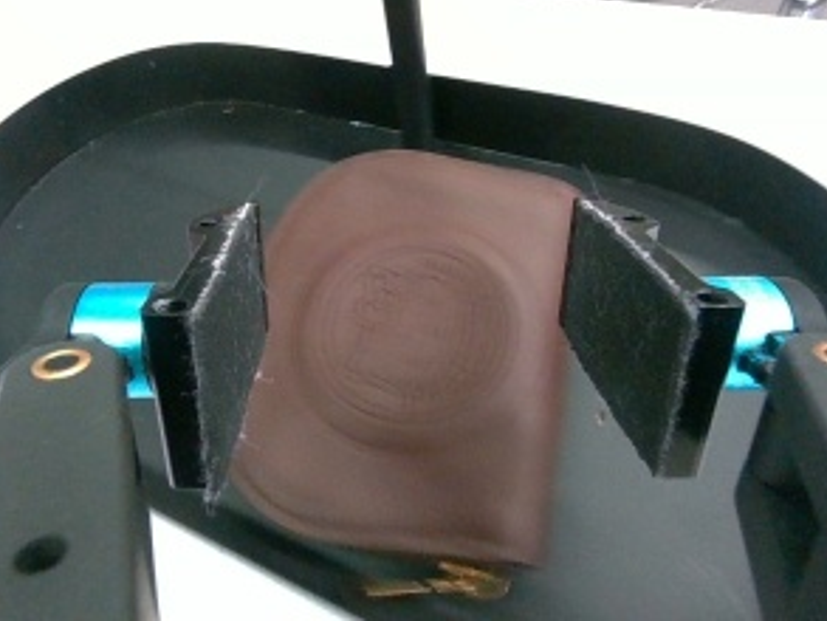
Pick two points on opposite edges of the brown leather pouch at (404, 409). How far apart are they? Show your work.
Actual span ~ 10.8 cm
Edges: (383, 548), (443, 157)
Span in the image = sqrt((443 - 383)**2 + (548 - 157)**2) = 396 px
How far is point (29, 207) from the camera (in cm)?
24.0
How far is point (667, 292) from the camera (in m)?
0.08
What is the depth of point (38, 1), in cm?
33.8
